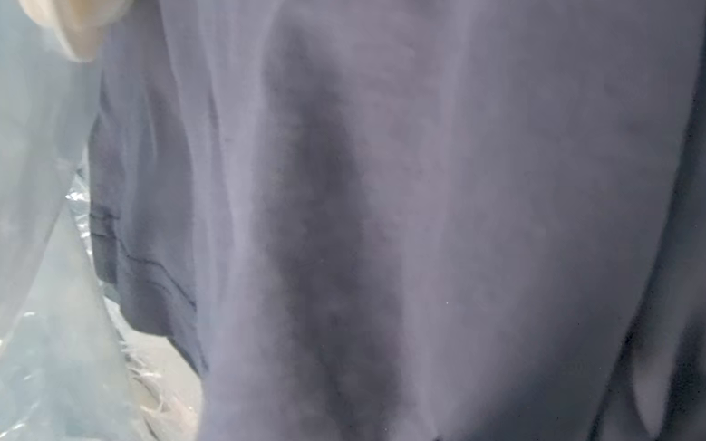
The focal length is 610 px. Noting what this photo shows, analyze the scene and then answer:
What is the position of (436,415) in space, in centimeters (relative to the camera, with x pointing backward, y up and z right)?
(-8.6, -2.3, 1.2)

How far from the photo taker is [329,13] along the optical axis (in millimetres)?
92

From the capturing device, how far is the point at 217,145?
0.541ft

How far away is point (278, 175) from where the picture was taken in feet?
0.348

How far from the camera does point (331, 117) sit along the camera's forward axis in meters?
0.099

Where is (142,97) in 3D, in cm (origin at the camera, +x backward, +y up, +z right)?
(-21.8, 3.8, -6.3)

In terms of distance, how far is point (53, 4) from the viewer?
18.3 centimetres

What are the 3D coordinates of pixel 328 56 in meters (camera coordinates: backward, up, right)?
(-0.095, 0.023, -0.003)

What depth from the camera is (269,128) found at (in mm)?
105

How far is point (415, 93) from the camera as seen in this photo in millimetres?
86

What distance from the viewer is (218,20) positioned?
0.148 metres

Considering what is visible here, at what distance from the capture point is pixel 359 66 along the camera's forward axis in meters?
0.092
